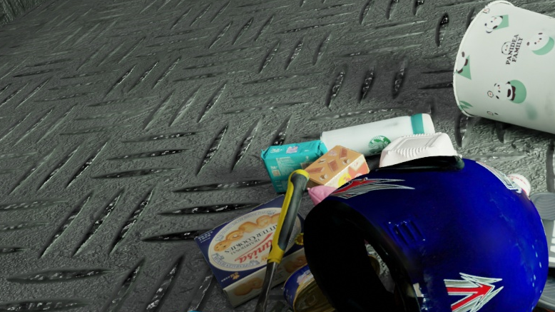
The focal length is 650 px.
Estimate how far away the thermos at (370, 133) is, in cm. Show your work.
Opposite edges: (325, 148), (434, 126)
True span parallel to the image plane ≈ 22.1 cm
Span in pixels = √((434 - 325)² + (148 - 126)²) = 111 px
Depth = focal length · true span / span in pixels = 650 · 22.1 / 111 = 129.4 cm
